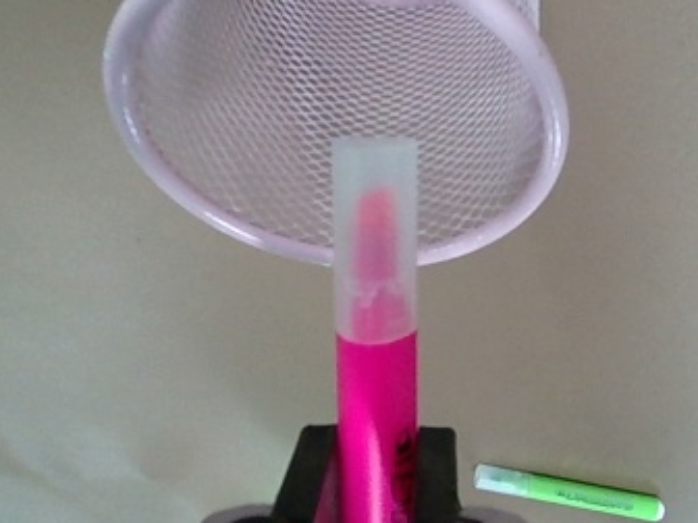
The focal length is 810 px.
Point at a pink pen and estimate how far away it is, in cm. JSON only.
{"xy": [370, 167], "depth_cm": 14.1}
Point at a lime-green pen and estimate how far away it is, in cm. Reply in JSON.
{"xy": [491, 478], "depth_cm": 52.3}
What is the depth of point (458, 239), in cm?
18.1
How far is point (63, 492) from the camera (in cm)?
66.3
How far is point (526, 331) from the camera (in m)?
0.39
